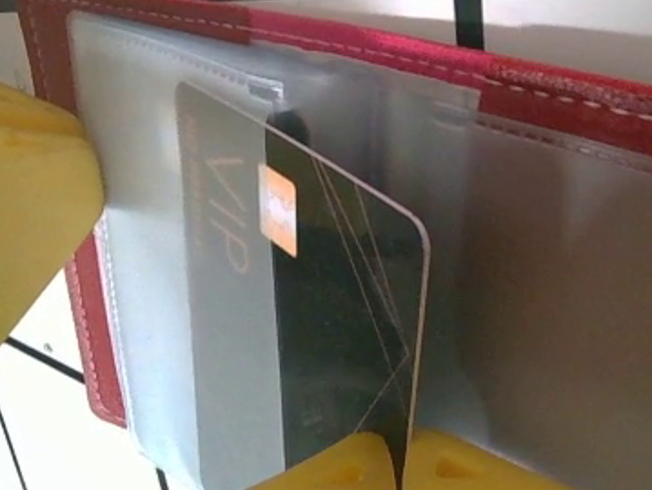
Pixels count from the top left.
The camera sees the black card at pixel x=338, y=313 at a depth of 9.4 cm.
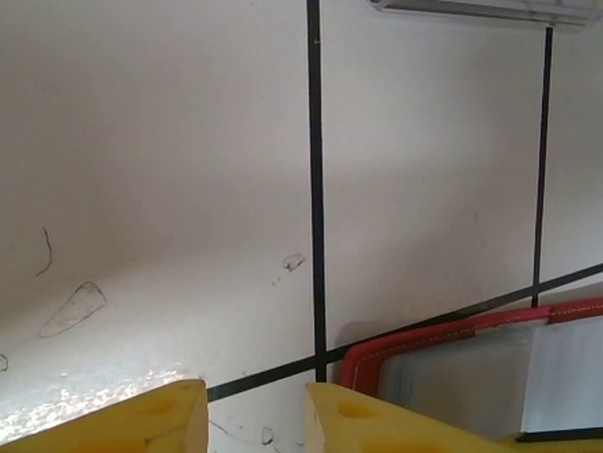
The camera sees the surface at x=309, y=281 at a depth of 14.7 cm.
